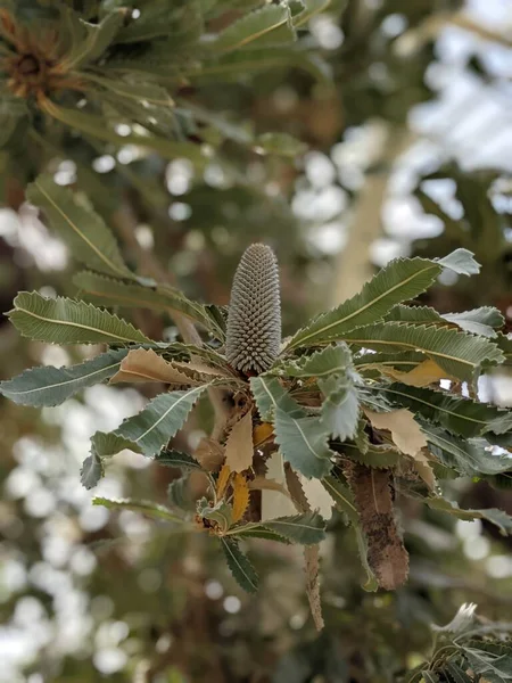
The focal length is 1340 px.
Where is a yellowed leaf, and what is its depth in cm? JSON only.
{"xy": [149, 369], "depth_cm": 110.7}
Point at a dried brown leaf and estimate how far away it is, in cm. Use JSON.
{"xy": [379, 524], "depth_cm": 114.7}
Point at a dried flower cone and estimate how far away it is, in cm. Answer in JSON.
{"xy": [254, 312], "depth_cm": 119.0}
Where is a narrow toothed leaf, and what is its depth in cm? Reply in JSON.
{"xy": [69, 322], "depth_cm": 113.0}
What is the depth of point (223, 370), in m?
1.19
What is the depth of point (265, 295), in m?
1.21
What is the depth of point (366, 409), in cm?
109.0
